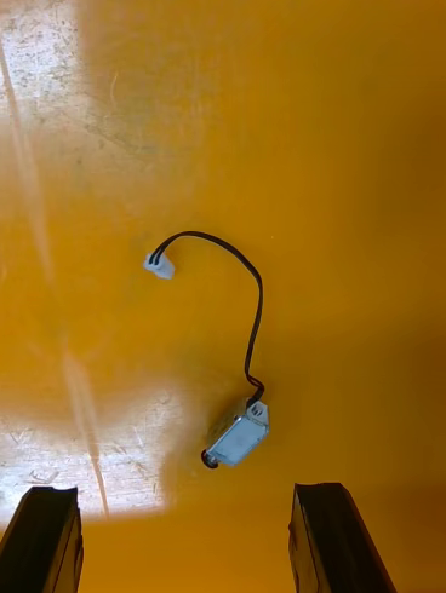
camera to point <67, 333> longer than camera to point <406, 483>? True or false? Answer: false
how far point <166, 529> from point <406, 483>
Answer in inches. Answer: 3.5
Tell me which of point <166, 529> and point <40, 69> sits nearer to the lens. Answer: point <40, 69>
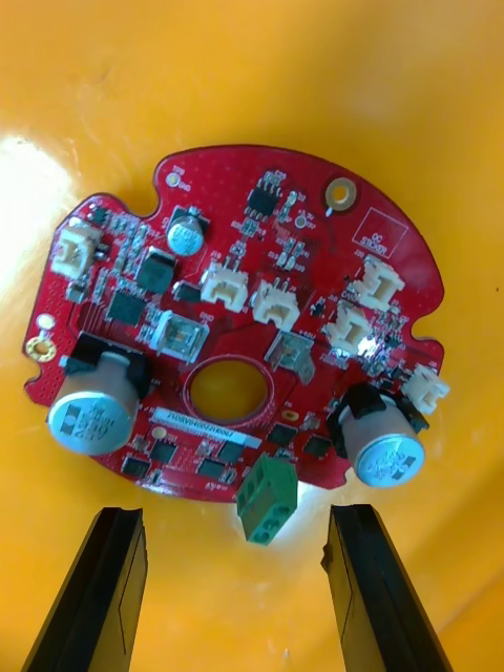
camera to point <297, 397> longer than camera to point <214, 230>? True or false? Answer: true
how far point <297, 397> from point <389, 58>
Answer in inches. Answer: 3.0
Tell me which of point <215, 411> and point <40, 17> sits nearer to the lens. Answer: point <40, 17>
